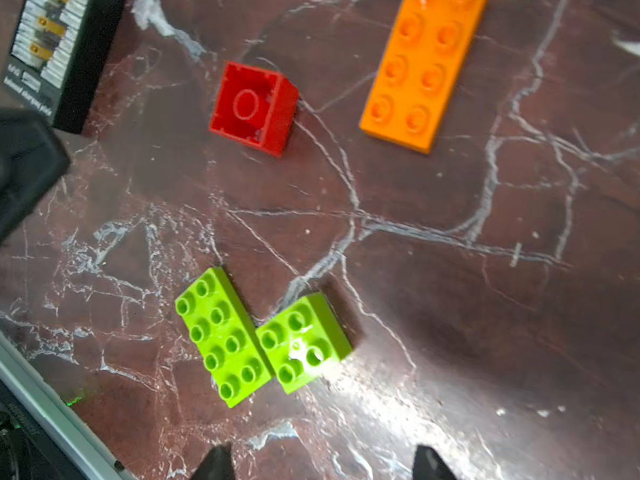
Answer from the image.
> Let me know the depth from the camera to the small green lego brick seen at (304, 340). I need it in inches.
about 6.4 in
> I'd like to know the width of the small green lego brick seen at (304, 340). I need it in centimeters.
about 3.6 cm
